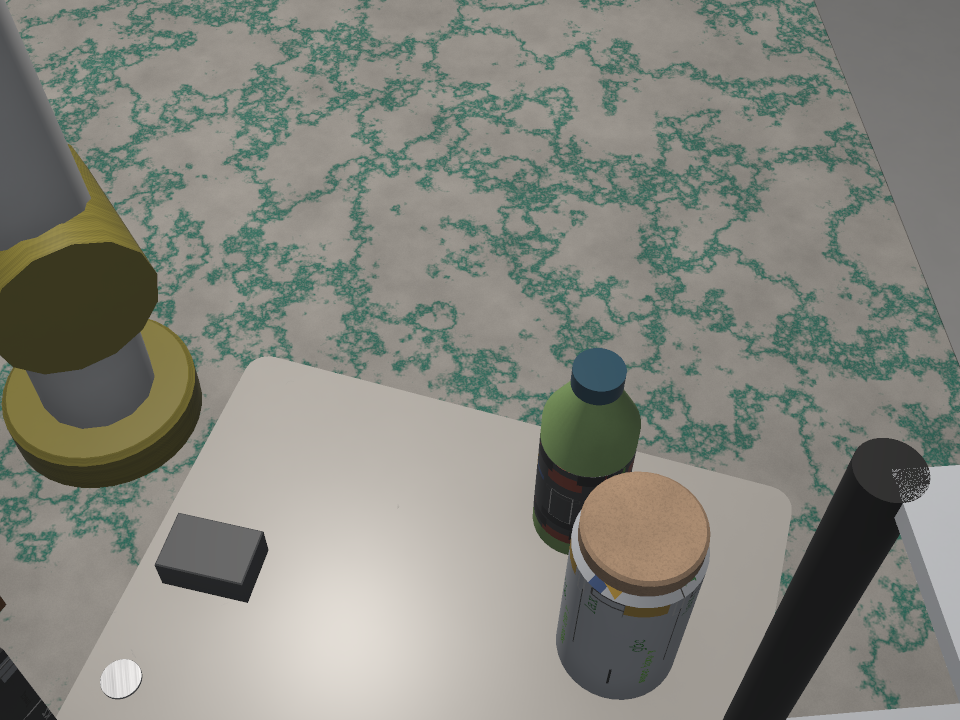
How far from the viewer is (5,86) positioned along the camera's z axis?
0.557 meters

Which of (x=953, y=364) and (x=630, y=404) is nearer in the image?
(x=630, y=404)

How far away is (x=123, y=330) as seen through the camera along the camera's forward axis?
68.6cm

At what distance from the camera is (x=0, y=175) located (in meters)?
0.584

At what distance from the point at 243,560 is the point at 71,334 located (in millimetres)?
171

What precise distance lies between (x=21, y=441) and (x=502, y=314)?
1.142 ft

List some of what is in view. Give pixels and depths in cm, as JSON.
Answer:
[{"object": "jar", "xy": [631, 583], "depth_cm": 57.1}, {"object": "bottle", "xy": [582, 442], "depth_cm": 65.1}]

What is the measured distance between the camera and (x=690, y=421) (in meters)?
0.813

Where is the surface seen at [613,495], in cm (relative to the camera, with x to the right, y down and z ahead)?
(6.9, 7.0, 60.0)

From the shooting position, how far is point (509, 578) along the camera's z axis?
735mm

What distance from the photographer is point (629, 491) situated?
1.974 ft

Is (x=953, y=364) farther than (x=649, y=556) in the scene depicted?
Yes

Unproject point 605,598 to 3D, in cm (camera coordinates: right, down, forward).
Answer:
(6.4, 12.1, 58.8)

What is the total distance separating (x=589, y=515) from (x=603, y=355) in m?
0.096

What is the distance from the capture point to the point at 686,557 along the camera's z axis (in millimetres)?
579

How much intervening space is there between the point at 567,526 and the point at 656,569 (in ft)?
0.481

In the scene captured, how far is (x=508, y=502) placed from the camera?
76.8cm

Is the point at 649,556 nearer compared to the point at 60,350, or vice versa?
the point at 649,556
